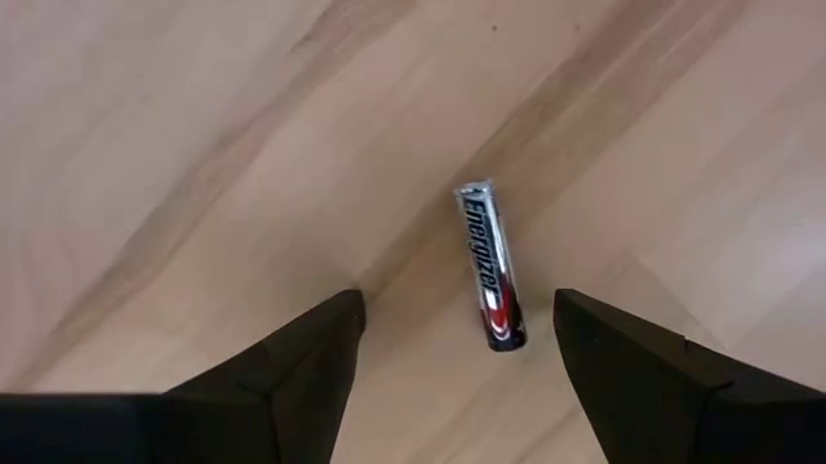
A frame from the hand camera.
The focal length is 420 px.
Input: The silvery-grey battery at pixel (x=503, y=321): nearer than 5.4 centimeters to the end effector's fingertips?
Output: Yes.
